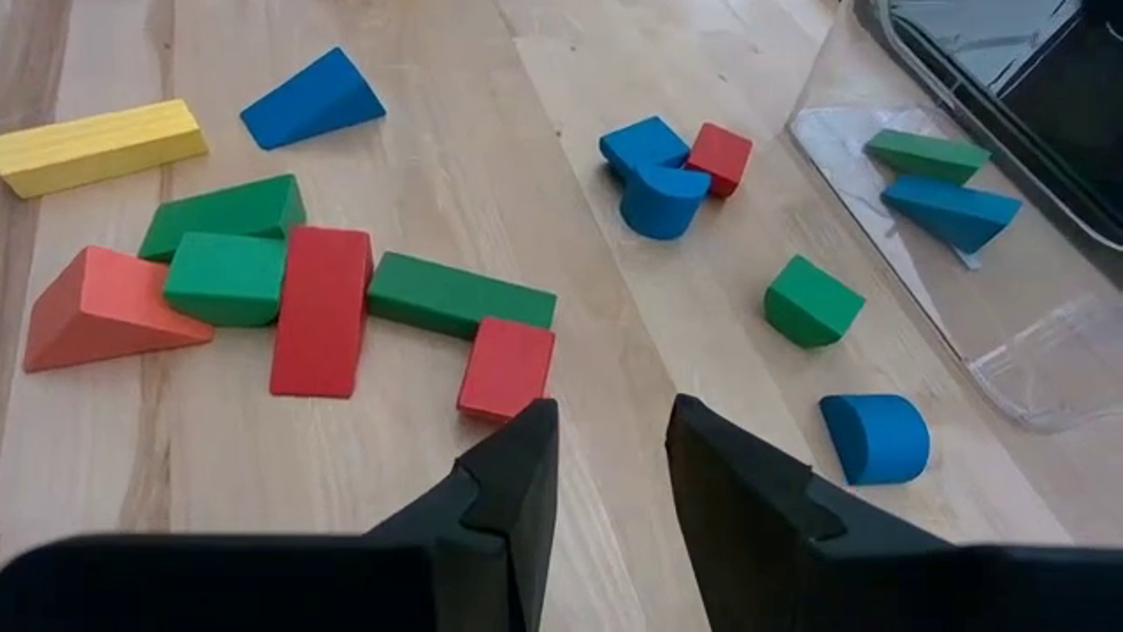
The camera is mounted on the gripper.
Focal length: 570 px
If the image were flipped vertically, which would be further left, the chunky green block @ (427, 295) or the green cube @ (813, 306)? The chunky green block
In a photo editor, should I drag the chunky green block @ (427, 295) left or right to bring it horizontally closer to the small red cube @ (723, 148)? Right
